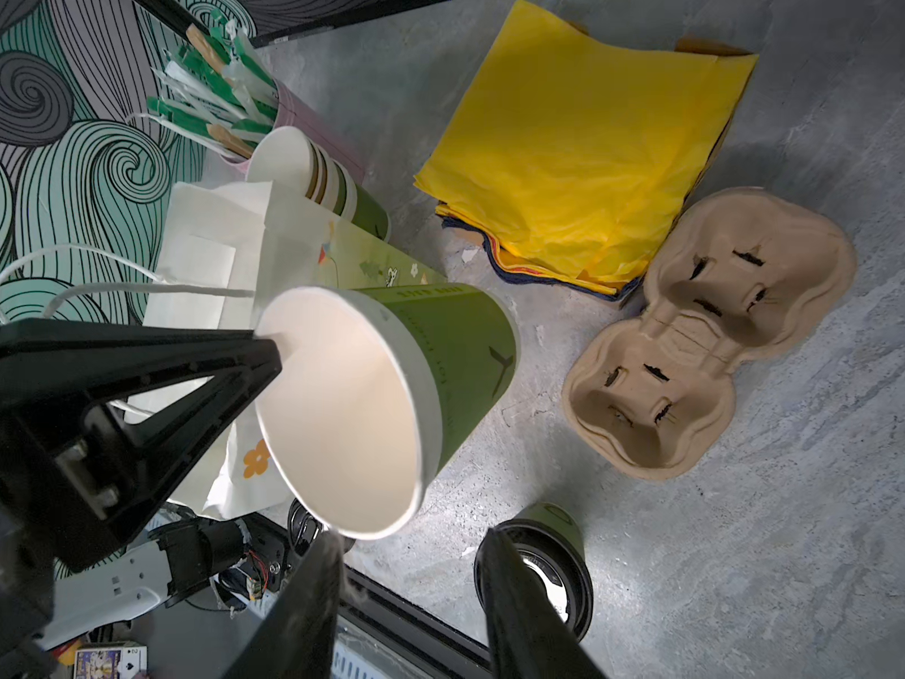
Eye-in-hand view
sideways alignment to the brown pulp cup carrier located at (753, 267) (inches) = 10.9 to the right
